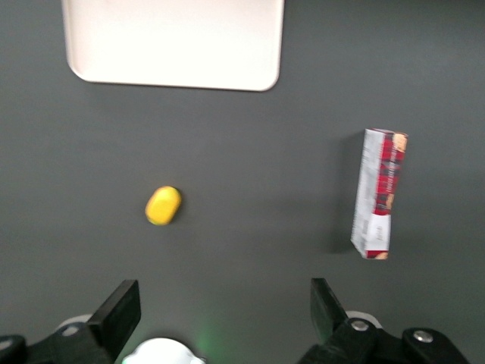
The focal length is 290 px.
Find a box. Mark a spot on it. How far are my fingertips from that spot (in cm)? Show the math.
Where the fingertips would meet: at (222, 280), depth ~ 16.3 cm
Box: at (384, 145), depth ~ 49.3 cm
Forward = object depth - fingertip depth = 49.3 - 16.3 = 33.0 cm
Right of the fingertips ~ 24.8 cm
Down from the fingertips ~ -12.0 cm
Total distance = sqrt(forward**2 + right**2 + down**2) = sqrt(33.0**2 + 24.8**2 + (-12.0)**2) = 43.0 cm
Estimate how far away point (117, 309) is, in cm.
12.3
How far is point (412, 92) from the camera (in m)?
0.552
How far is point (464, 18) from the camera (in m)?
0.522
